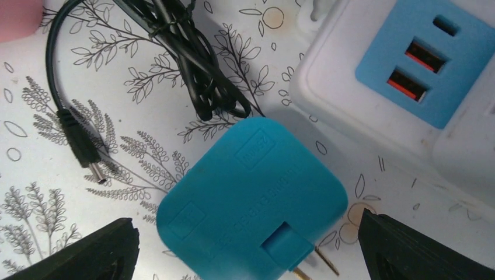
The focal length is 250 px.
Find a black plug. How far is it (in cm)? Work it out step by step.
Pixel: (84, 151)
Edges: (60, 109), (104, 182)
Size in the image = √((104 − 60)² + (182 − 109)²) = 85 px
Actual size ≈ 3.6 cm
Distance = focal length × actual size ÷ size in the image = 250 × 3.6 ÷ 85 = 10.6 cm
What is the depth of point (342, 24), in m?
0.075
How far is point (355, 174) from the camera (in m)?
0.109
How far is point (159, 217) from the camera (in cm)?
9.6
